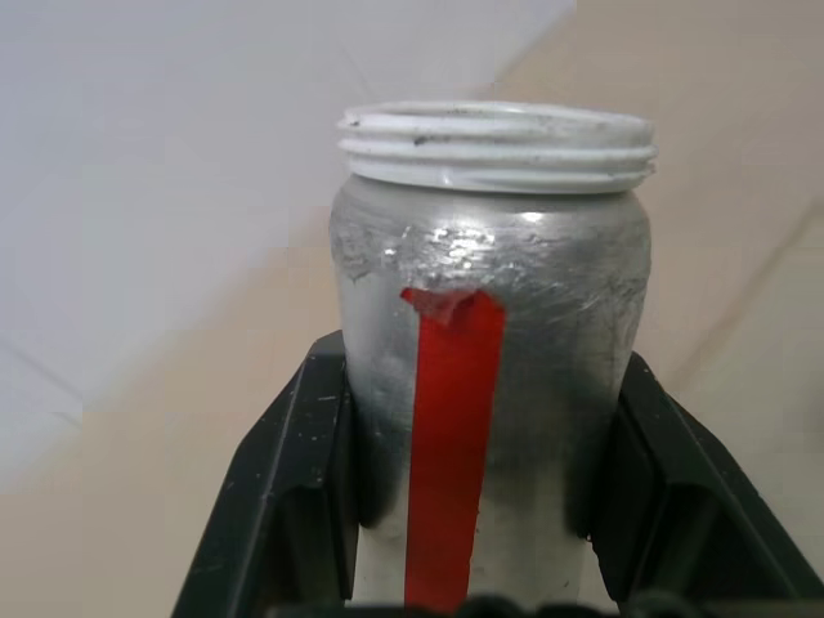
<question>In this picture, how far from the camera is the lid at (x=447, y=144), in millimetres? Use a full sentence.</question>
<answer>Looking through the camera, the lid at (x=447, y=144) is about 58 mm away.</answer>
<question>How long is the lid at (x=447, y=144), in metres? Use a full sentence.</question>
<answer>Tip to tip, the lid at (x=447, y=144) measures about 0.038 m.</answer>
